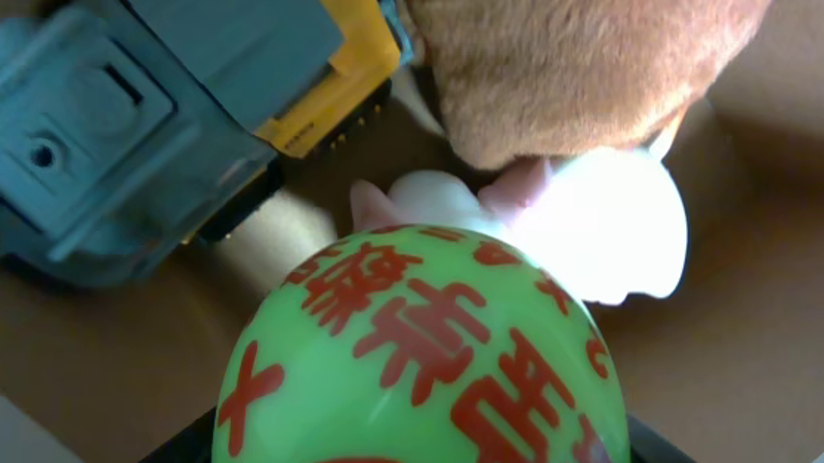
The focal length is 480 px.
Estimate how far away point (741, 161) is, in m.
0.187
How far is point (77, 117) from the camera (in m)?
0.089
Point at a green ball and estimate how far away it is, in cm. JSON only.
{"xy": [419, 389], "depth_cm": 6.0}
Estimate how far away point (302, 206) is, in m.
0.166
